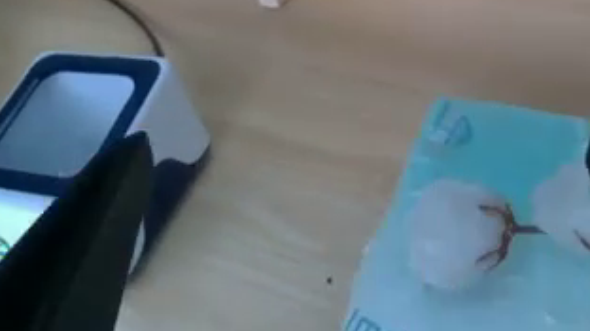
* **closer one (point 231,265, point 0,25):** point 231,265
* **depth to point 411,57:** 415 mm
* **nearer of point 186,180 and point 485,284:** point 485,284
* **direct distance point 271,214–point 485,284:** 151 mm
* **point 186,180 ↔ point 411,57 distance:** 170 mm
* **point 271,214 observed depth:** 336 mm
